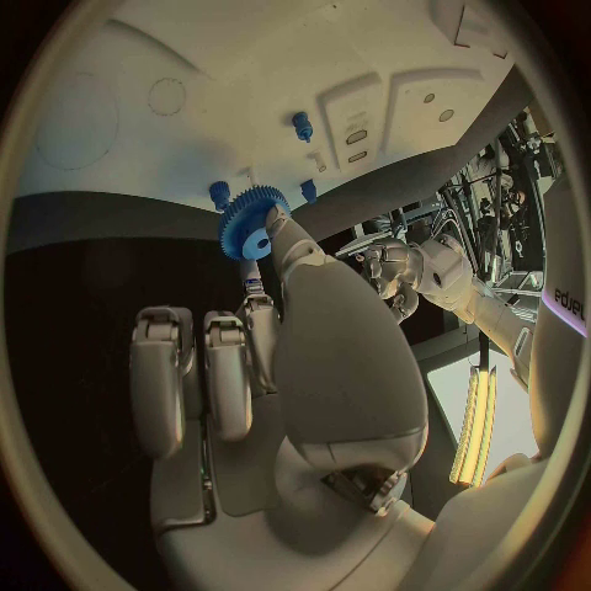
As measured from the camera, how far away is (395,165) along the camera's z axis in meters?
0.219

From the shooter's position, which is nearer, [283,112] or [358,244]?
[283,112]

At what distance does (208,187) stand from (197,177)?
2.0 centimetres

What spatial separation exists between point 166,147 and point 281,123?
0.092 meters

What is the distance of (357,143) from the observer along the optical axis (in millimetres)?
145

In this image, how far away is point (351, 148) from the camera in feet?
0.501

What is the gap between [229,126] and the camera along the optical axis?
0.096 meters

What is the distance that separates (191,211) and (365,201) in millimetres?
379

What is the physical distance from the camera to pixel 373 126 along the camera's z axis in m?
0.121

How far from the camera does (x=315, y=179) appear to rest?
21.4 cm

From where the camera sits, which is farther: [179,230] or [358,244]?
[358,244]

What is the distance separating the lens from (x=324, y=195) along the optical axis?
27.8 centimetres

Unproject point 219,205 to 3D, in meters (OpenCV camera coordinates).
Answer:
(-0.075, -0.077, 0.156)

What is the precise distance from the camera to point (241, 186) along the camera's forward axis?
0.573 ft

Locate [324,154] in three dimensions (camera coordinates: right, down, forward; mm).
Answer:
(39, -132, 165)

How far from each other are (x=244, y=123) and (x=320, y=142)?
0.084 m
